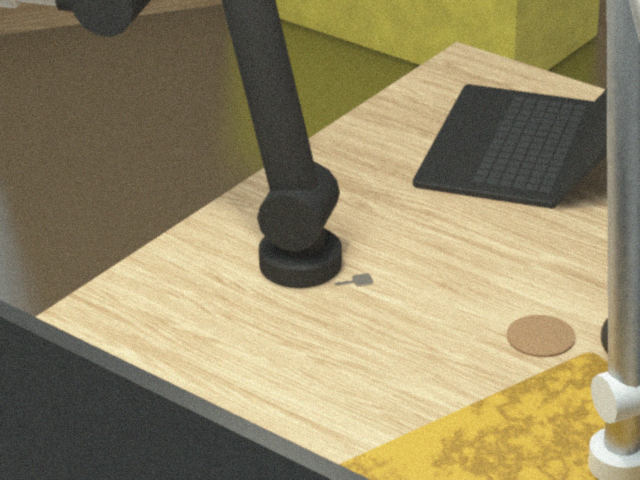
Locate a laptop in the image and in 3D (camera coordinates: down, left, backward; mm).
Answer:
(515,146), at (-136, -285, -2635)

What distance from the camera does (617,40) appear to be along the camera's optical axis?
179.3cm

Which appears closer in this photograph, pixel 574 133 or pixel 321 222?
pixel 321 222

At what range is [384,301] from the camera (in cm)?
233.2

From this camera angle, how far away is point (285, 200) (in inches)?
90.40

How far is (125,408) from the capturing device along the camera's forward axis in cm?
172.2

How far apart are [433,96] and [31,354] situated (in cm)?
115.8

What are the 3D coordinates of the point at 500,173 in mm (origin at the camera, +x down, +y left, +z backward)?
(-95, -257, -2570)

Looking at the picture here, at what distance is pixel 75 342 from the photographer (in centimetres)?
174.8

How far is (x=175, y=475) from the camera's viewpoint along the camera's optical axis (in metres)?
1.720

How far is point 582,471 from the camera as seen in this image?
80.37 inches

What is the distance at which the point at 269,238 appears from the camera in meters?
2.336

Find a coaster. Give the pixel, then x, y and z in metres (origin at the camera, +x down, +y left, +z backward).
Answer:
[541, 336], at (0.120, -0.276, -2.255)

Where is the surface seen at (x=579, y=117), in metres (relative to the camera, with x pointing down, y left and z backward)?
(-0.183, -0.388, -2.702)

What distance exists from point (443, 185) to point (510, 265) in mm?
203

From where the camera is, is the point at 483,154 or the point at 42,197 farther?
the point at 42,197

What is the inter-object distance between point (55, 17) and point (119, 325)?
2.229 meters

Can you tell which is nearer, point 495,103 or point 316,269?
point 316,269

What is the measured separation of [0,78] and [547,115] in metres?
1.841
